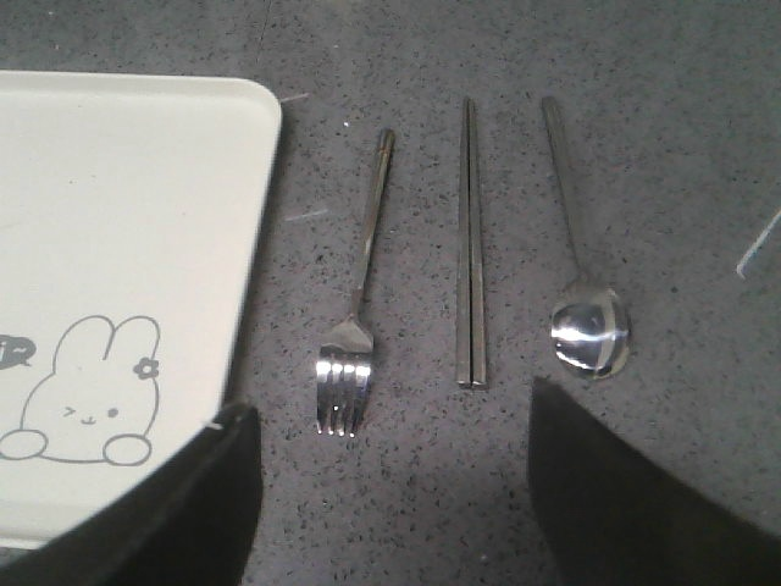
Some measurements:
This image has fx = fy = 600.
Would you say the end effector should go up or down, in its camera view, to point directly at the fork handle at column 386, row 137?

up

How far does the arm still need to advance before the fingertips are even with the fork handle at column 386, row 137? Give it in centimetres.

about 26.6 cm

How far away along the pointing direction is the spoon at column 590, row 318 from the gripper fingertips? Give it in centimetres.

about 16.9 cm

Left/right offset of the fork handle at column 386, row 137 with respect to the end effector? Give it in centimetres.

left by 0.5 cm

